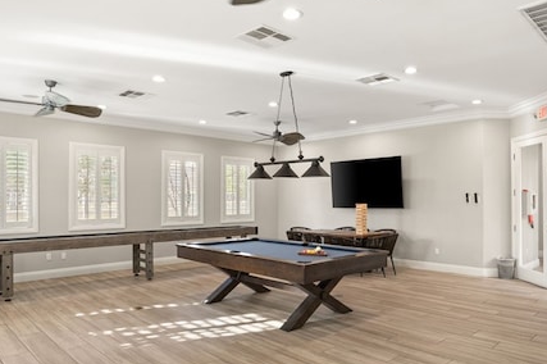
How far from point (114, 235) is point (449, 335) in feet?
16.8

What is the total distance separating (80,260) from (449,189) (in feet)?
21.6

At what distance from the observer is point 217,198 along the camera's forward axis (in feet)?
30.7

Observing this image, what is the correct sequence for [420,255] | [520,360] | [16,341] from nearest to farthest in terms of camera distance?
[520,360], [16,341], [420,255]

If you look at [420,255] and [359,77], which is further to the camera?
[420,255]

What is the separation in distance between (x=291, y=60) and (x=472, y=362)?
3369 mm

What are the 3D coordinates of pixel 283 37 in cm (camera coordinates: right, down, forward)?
(11, -135, 388)

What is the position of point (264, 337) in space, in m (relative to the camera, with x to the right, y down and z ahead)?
(-0.08, 1.50, 3.99)

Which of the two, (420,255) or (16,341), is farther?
(420,255)

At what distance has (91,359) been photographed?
3.56 m

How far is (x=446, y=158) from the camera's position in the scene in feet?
23.6

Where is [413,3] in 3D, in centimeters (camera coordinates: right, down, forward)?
(108, -138, 312)

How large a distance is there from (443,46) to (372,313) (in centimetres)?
300

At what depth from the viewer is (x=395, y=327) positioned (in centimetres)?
417

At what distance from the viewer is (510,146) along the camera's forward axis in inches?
266

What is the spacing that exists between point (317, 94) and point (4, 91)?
14.2 feet

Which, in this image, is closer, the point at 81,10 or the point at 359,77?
the point at 81,10

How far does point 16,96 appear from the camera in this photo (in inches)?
249

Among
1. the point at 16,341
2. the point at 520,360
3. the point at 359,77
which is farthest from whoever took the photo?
the point at 359,77

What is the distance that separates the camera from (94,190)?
300 inches

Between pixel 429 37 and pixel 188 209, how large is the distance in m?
6.33

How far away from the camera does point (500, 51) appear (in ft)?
13.4

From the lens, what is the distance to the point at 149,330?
14.2 feet
